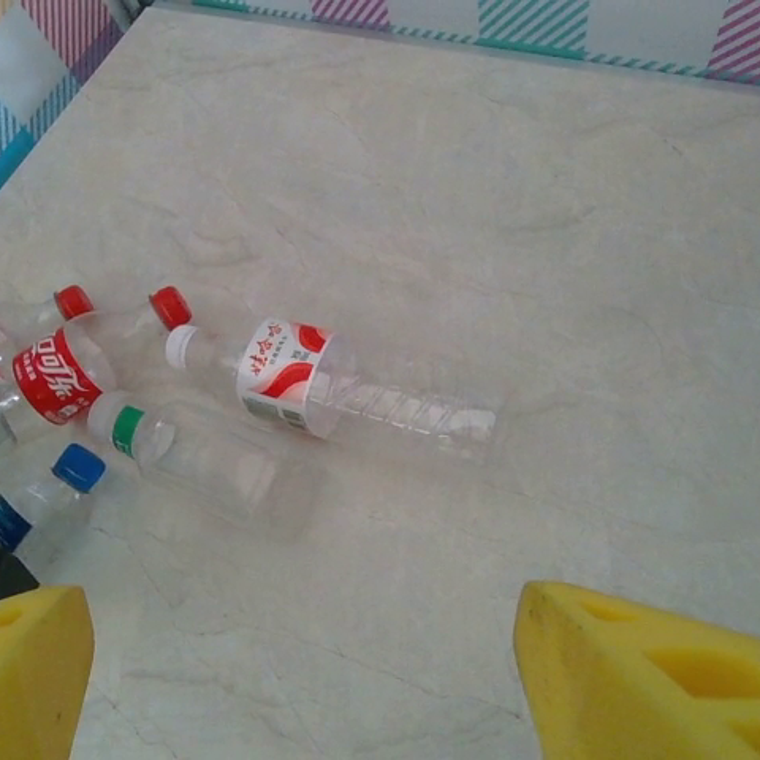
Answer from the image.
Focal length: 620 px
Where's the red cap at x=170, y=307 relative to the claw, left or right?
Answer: Left
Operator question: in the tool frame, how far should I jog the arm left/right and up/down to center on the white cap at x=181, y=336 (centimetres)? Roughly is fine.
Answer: Left by 8 centimetres and down by 9 centimetres
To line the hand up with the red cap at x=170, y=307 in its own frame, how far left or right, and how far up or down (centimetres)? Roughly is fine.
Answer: Left by 9 centimetres and down by 8 centimetres
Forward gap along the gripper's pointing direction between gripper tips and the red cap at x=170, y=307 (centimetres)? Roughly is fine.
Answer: Roughly 35 centimetres
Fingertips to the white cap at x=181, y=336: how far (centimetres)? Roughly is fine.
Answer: Roughly 34 centimetres
